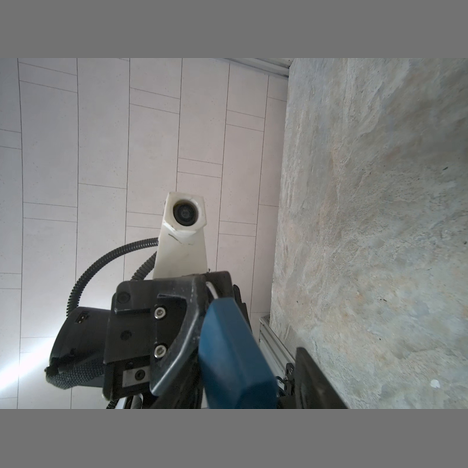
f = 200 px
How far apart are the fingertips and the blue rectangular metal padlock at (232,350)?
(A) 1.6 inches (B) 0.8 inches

(A) 1.6 inches

